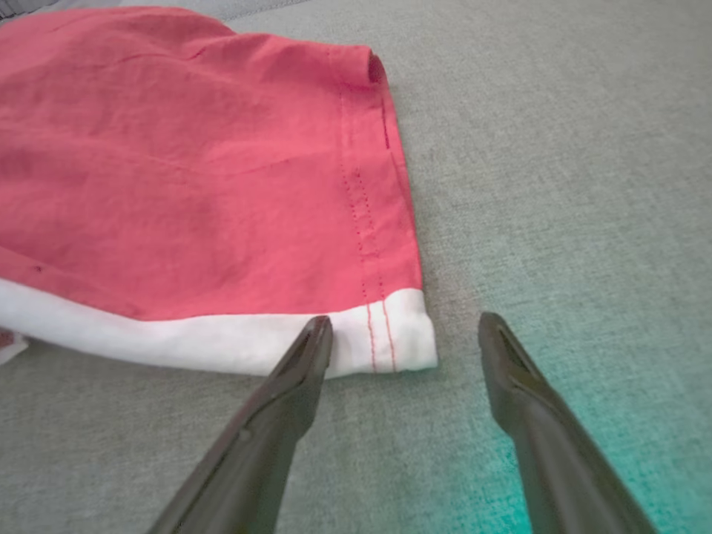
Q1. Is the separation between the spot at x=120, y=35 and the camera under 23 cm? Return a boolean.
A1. True

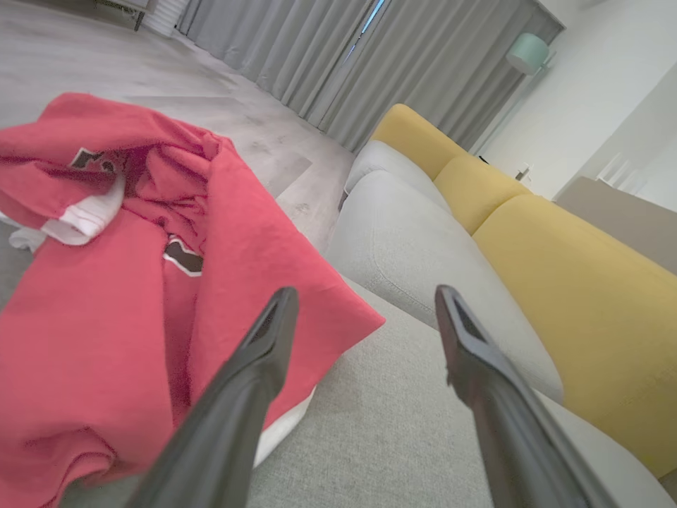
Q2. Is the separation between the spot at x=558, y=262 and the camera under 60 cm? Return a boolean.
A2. False

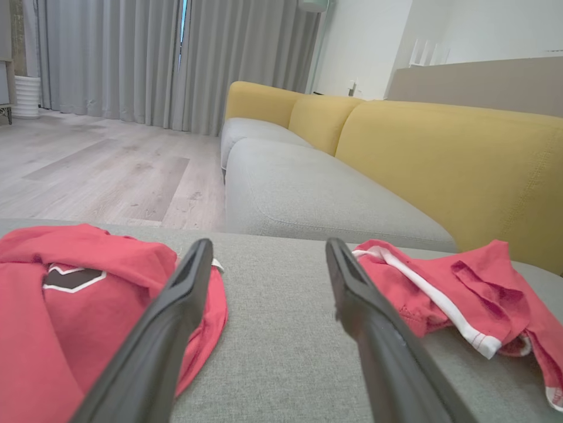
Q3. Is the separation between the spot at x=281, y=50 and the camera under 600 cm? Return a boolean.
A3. True

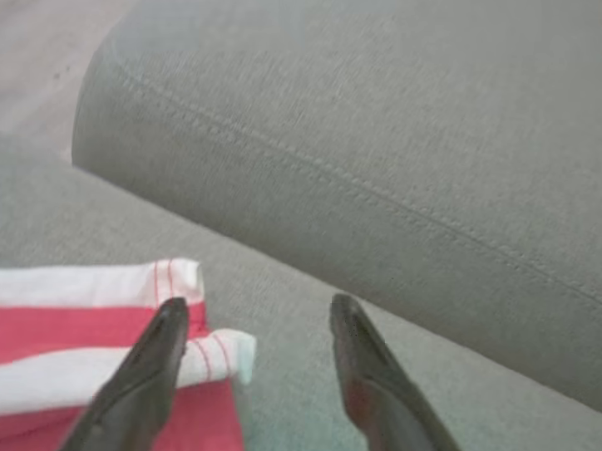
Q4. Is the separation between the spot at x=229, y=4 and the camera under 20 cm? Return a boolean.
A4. False

